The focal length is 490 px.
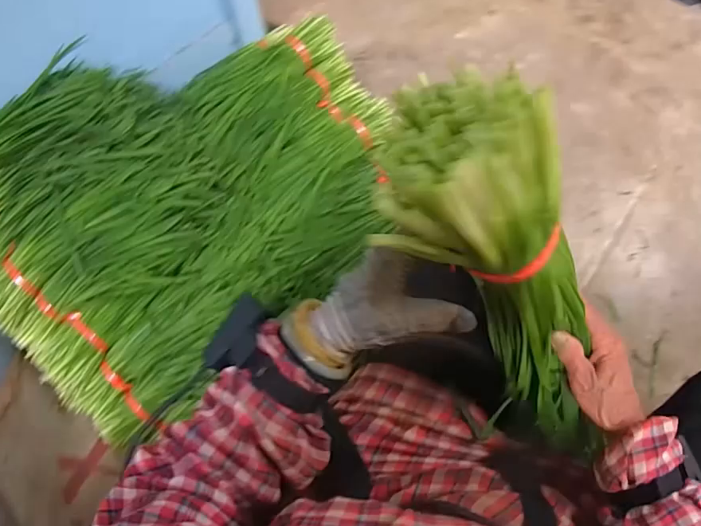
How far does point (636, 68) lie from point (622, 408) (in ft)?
4.400

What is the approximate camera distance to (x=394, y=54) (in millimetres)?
1466

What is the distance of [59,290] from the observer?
728 mm

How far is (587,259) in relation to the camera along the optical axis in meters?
0.971

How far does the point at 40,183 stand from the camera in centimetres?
71.9

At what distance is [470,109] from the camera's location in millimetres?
249

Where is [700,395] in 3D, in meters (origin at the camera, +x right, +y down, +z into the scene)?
(0.400, 0.171, 0.454)

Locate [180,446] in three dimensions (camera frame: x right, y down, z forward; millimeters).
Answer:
(-140, 144, 351)

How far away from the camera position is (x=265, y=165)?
35.99 inches

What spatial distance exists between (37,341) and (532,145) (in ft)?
2.805

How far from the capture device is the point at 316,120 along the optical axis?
96.0 centimetres

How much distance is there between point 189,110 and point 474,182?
0.818 meters

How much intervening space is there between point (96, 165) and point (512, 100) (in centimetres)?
74.2

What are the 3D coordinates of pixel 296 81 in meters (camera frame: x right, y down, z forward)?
(-0.122, -0.366, 0.961)

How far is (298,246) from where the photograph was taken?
88.8cm

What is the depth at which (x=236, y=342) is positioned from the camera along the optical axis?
15.17 inches
